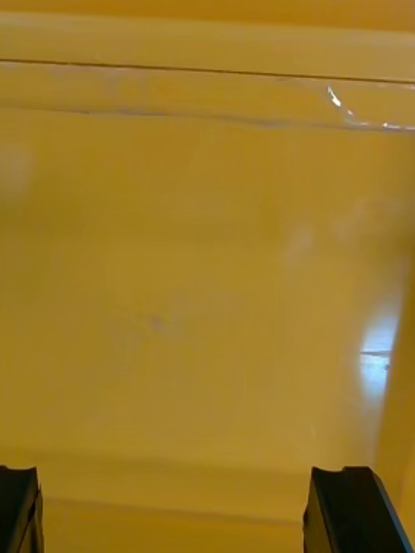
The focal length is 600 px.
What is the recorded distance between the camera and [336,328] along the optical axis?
1.023ft

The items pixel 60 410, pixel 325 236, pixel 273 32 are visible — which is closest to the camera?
pixel 273 32

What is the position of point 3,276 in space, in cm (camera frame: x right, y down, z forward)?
(-10.3, 0.0, 30.1)

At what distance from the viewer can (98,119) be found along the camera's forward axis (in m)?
0.26

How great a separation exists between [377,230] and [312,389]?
0.321 feet

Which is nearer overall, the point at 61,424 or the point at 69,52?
the point at 69,52

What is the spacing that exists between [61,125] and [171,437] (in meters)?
0.19

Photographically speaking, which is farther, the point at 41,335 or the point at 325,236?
the point at 41,335

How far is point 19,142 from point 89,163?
0.108 feet

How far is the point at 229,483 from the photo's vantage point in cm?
37.3

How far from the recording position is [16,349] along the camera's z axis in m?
0.33

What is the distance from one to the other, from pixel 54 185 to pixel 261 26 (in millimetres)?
136

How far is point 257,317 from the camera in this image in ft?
1.02

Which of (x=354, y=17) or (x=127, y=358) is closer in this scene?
(x=354, y=17)

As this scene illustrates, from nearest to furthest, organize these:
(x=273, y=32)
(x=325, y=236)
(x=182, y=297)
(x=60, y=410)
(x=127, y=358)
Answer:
(x=273, y=32) → (x=325, y=236) → (x=182, y=297) → (x=127, y=358) → (x=60, y=410)

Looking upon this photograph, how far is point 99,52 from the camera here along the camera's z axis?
0.586ft

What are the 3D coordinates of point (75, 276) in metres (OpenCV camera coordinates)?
(-0.066, 0.000, 0.300)

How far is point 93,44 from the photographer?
177 mm

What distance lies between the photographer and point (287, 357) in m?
0.32

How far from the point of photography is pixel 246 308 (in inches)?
12.09

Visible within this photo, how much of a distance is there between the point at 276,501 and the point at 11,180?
24.5 cm

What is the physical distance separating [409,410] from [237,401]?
92 mm

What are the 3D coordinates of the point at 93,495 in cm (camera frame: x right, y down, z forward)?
(-7.0, 13.2, 38.3)
